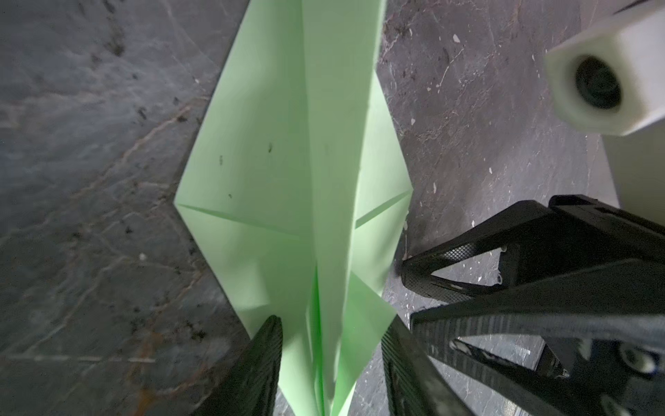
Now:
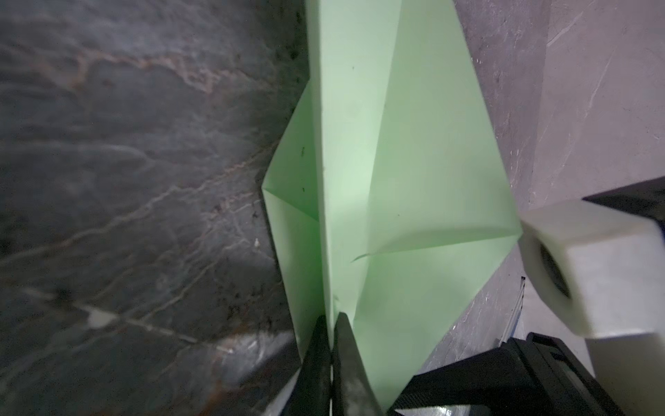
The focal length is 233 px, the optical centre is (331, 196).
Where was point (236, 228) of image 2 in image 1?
[109, 249]
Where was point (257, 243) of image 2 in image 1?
[143, 257]
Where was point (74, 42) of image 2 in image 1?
out of view
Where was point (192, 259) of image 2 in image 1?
[64, 288]
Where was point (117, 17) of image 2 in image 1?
out of view
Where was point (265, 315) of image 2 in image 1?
[181, 320]
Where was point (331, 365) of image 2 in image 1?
moved
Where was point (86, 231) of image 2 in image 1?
out of view
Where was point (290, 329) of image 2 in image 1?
[221, 326]
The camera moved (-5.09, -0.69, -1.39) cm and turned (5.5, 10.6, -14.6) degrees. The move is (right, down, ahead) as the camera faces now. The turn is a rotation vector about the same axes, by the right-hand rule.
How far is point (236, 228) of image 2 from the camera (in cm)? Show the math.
Match in image 1: (109, 249)
Lens distortion: small
With the camera's turn undone = (109, 249) rotated by (-5.5, -10.6, 14.6) degrees = (-9, 209)
Parallax in x = -9 − 236 = -245 px
Pixels from centre = -9 − 331 = -340 px
Depth = (focal length × move right − pixels from centre × move ahead) ÷ parallax = (233 × (-5.09) − (-340) × (-1.39)) ÷ (-245) = (-1185.97 − 472.6) ÷ (-245) = -1658.57 ÷ (-245) = 6.8 cm
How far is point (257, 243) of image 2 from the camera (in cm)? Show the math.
Match in image 1: (143, 257)
Lens distortion: small
With the camera's turn undone = (143, 257) rotated by (-5.5, -10.6, 14.6) degrees = (37, 229)
Parallax in x = 37 − 257 = -220 px
Pixels from centre = 37 − 331 = -294 px
Depth = (focal length × move right − pixels from centre × move ahead) ÷ parallax = (233 × (-5.09) − (-294) × (-1.39)) ÷ (-220) = (-1185.97 − 408.66) ÷ (-220) = -1594.63 ÷ (-220) = 7.2 cm
